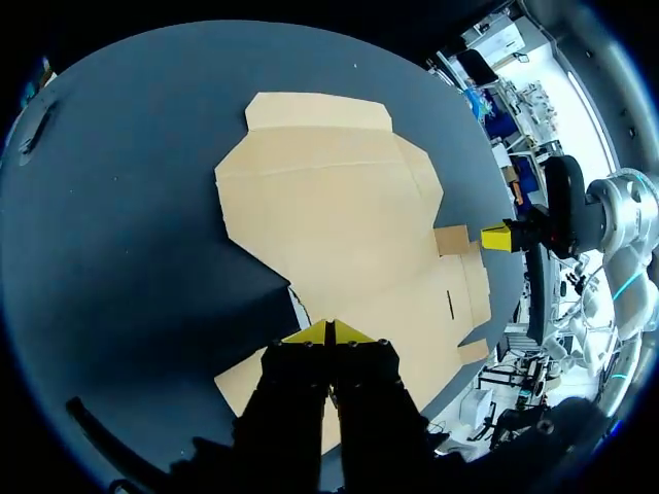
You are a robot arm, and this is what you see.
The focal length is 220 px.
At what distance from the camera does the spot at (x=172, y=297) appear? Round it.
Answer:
12 centimetres
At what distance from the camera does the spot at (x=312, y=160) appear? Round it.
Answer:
19 centimetres
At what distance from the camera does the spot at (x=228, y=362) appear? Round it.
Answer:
13 centimetres
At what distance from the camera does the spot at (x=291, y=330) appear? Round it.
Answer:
16 centimetres
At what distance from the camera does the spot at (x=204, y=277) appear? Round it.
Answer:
13 centimetres
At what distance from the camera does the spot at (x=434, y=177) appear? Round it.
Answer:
25 centimetres
